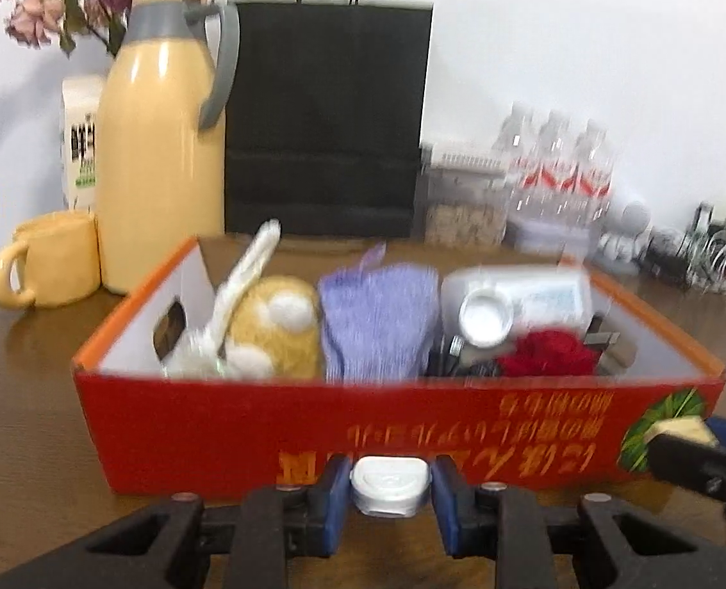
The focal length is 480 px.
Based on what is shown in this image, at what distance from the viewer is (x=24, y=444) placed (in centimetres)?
22.1

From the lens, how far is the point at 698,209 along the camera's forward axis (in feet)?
2.33

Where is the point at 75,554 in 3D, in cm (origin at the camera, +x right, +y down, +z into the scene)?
(-5.0, 4.2, 6.1)

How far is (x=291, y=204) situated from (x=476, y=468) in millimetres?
436

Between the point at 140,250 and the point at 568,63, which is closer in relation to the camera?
the point at 140,250

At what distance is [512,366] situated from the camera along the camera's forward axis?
0.25 metres

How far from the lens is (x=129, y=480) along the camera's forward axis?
192 mm

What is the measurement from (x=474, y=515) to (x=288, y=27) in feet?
1.86

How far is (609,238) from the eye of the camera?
694 mm

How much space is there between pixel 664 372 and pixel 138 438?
0.29m

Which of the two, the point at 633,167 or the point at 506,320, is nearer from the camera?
the point at 506,320

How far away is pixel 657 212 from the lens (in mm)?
721

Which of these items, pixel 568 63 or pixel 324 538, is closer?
pixel 324 538

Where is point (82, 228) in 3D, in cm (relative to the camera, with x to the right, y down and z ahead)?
(-27.6, -7.2, 41.2)

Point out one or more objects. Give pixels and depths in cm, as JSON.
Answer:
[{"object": "small white cap-like case", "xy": [389, 483], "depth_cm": 12.3}]

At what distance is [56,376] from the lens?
0.29m

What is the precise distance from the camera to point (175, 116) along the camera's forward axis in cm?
39.7

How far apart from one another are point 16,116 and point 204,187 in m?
0.47
